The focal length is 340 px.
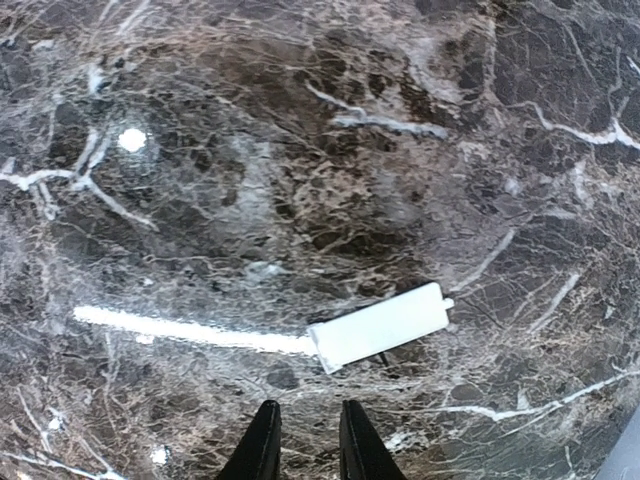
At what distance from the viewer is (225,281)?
147 mm

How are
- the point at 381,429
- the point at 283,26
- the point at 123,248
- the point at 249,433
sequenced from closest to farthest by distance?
the point at 249,433 → the point at 283,26 → the point at 123,248 → the point at 381,429

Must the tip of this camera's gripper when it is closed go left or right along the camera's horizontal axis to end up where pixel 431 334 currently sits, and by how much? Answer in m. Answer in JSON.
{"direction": "right", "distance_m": 0.057}

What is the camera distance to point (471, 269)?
0.470 feet

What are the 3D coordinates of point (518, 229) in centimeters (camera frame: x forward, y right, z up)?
(13.8, 9.6, 0.5)

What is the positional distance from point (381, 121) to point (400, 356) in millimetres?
107

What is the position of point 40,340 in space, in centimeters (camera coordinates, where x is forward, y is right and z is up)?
(16.1, -16.7, -6.2)

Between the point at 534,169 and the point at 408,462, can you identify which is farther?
the point at 408,462

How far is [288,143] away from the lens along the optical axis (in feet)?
0.436

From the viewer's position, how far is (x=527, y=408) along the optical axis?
0.537ft

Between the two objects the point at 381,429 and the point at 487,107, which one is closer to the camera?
the point at 487,107

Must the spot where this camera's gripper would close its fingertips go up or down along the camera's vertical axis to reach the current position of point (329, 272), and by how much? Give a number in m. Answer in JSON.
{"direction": "up", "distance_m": 0.039}

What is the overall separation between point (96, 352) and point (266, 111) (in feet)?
0.512

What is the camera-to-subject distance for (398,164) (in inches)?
5.26

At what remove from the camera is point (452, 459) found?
17.3 cm

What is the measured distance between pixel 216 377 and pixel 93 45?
175 mm

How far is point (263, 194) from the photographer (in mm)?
138

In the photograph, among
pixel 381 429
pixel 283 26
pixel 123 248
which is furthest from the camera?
pixel 381 429

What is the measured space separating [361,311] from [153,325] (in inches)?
3.96

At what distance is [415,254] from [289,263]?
54mm

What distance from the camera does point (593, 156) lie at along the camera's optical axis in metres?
0.128

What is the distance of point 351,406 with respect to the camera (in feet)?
0.284

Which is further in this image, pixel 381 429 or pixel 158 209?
pixel 381 429

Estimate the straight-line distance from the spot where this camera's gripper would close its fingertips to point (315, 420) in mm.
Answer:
83

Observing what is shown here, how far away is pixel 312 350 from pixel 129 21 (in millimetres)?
176

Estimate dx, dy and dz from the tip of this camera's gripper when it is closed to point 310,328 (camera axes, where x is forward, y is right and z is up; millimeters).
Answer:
(56, 0, 13)

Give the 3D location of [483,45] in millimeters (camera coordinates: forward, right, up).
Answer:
(120, 75, 85)
